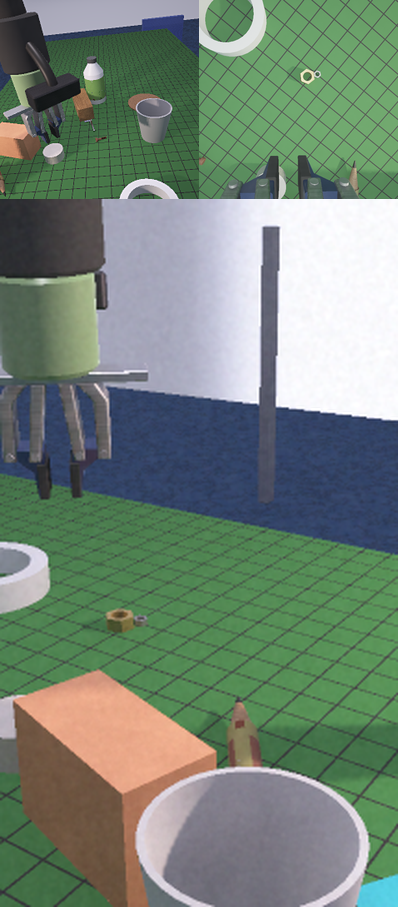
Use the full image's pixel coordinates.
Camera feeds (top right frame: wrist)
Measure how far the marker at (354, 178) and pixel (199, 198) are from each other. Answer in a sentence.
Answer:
From the marker at (354, 178) to pixel (199, 198) it is 0.247 m.
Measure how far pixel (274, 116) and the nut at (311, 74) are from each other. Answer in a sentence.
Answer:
From pixel (274, 116) to the nut at (311, 74) it is 0.084 m.
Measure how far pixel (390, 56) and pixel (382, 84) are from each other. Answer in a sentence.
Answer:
From pixel (390, 56) to pixel (382, 84) it is 0.044 m.
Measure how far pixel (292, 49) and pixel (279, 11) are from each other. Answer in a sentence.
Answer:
From pixel (292, 49) to pixel (279, 11) it is 0.057 m.
